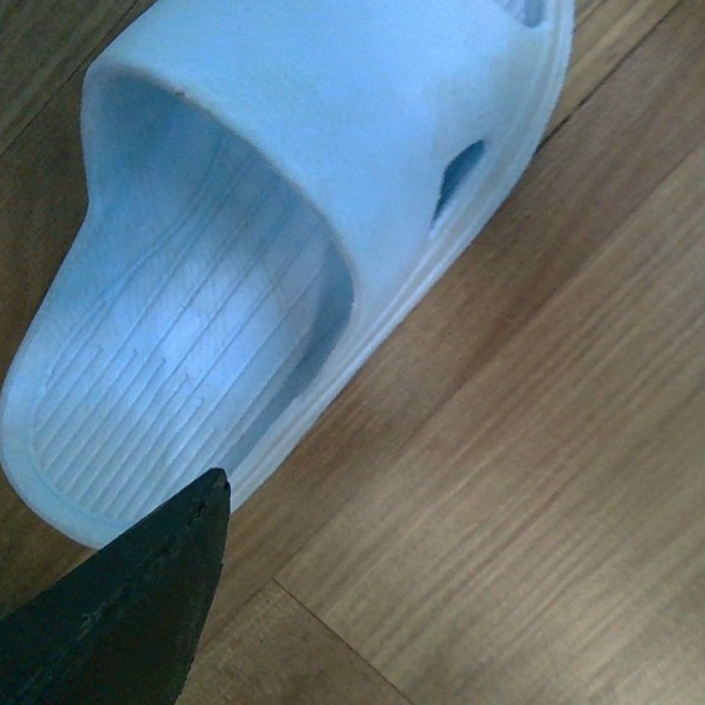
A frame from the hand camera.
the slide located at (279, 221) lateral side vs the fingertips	Left
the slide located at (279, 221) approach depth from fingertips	4 inches
